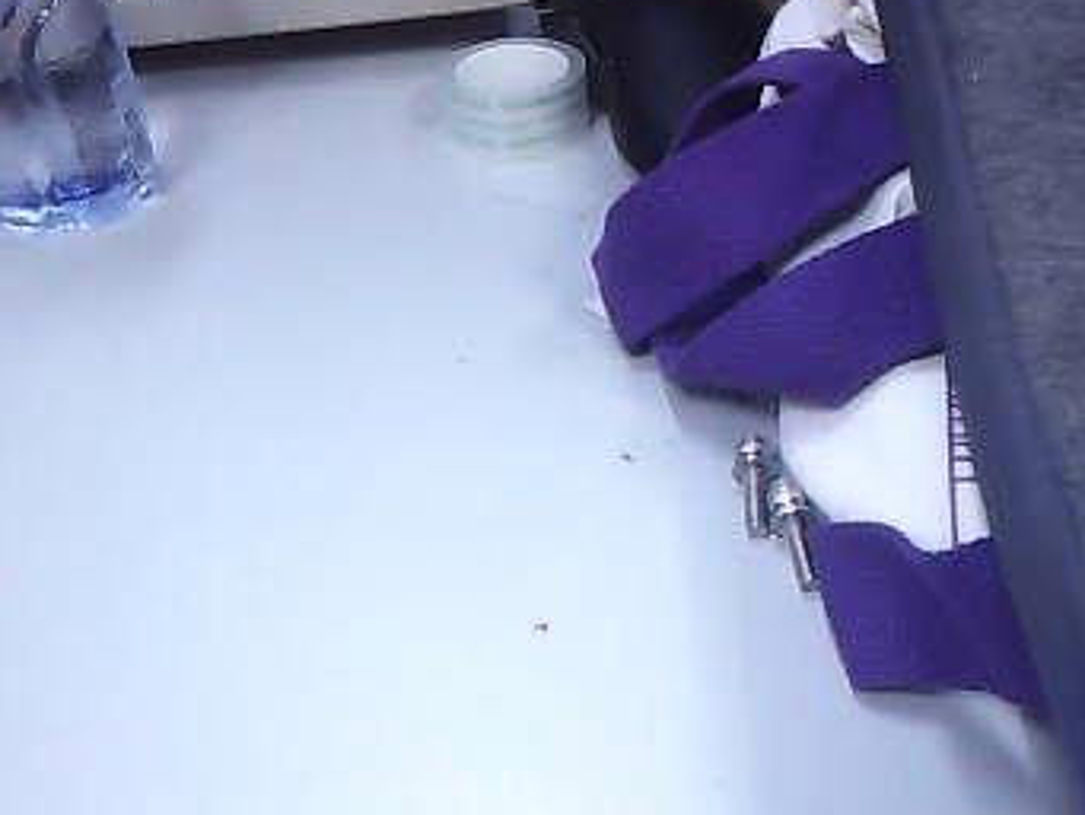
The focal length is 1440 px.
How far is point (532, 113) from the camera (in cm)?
44.5
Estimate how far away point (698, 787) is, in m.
0.260
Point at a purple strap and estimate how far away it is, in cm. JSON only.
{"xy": [841, 316], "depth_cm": 30.8}
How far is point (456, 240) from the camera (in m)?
0.409
